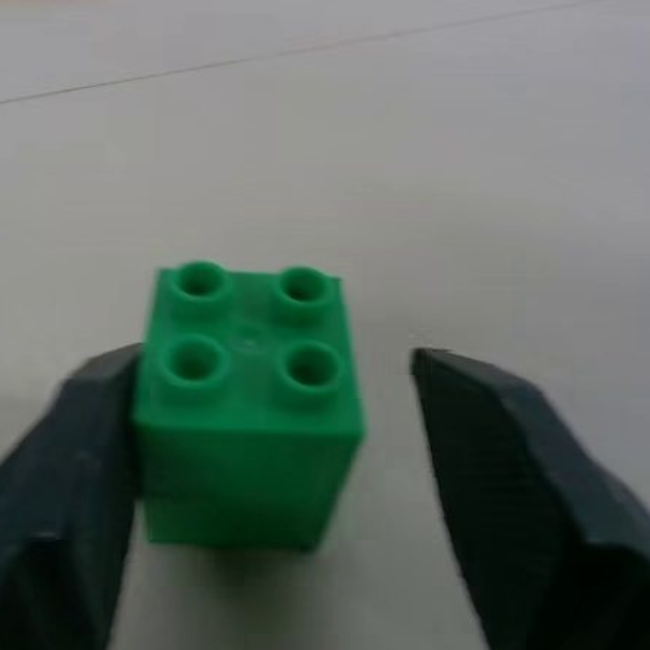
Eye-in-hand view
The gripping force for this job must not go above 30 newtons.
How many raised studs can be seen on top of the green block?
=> There are four raised studs on top of the block.
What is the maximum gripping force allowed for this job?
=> The maximum gripping force allowed is 30 newtons.
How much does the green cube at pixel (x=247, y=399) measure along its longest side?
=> 4.6 cm
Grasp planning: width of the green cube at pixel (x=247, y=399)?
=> 3.2 cm
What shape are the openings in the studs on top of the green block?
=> The openings in the studs are round.
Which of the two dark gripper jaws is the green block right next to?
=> The left jaw
